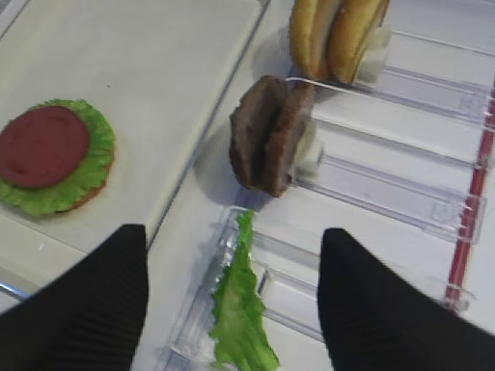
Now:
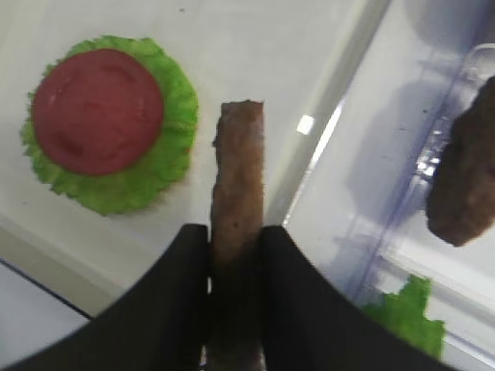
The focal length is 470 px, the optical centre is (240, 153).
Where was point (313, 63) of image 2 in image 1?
[195, 111]
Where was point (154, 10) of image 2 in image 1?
[89, 87]
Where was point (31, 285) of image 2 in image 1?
out of view
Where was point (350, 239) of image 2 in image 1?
[222, 224]
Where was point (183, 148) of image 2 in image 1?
[102, 166]
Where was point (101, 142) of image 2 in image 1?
[42, 164]
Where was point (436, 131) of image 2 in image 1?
hidden
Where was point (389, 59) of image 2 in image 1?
hidden
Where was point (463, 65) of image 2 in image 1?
hidden
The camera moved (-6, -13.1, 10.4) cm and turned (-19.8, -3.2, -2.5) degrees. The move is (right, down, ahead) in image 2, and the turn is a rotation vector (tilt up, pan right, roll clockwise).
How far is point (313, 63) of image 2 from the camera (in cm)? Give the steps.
Match in image 1: (195, 111)
Lens distortion: small
With the camera's turn undone = (195, 111) rotated by (19.8, 3.2, 2.5) degrees = (224, -66)
Shift in y = -66 − 63 = -129 px
Pixels from centre = -66 − 153 = -219 px
Depth = (focal length × move down − pixels from centre × move ahead) / shift = (470 × (-13.1) − (-219) × 10.4) / (-129) = (-6157 − (-2277.6)) / (-129) = -3879.4 / (-129) = 30.1 cm
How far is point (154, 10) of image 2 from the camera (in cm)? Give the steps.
Match in image 1: (89, 87)
Lens distortion: small
With the camera's turn undone = (89, 87) rotated by (19.8, 3.2, 2.5) degrees = (109, -99)
Shift in y = -99 − 10 = -109 px
Pixels from centre = -99 − 153 = -252 px
Depth = (focal length × move down − pixels from centre × move ahead) / shift = (470 × (-13.1) − (-252) × 10.4) / (-109) = (-6157 − (-2620.8)) / (-109) = -3536.2 / (-109) = 32.4 cm
